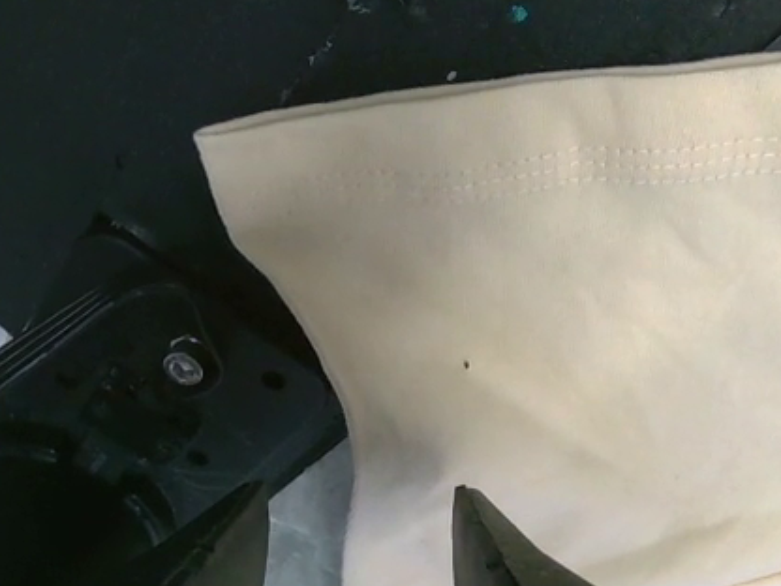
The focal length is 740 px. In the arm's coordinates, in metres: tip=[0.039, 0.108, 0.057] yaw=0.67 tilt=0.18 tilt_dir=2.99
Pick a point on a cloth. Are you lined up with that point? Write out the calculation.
Cloth: at (648, 305)
Where the gripper would land: (382, 360)
Offset right in the picture ≈ 0.060 m
Offset up in the picture ≈ 0.016 m
Picture right, in the arm's axes = (cos(yaw), sin(yaw)) = (cos(0.67), sin(0.67)) = (0.784, 0.621)
Picture up, in the arm's axes = (-sin(yaw), cos(yaw)) = (-0.621, 0.784)
Move = offset right × picture right + offset up × picture up = 0.060 × (0.784, 0.621) + 0.016 × (-0.621, 0.784) = (0.037, 0.050) m
Goal = tip + move = (0.039, 0.108) + (0.037, 0.050) = (0.076, 0.158) m
Length of the move = √(0.037² + 0.050²) = 0.062 m
Lined up (within 0.02 m)? 0.062 ≥ 0.02, so no
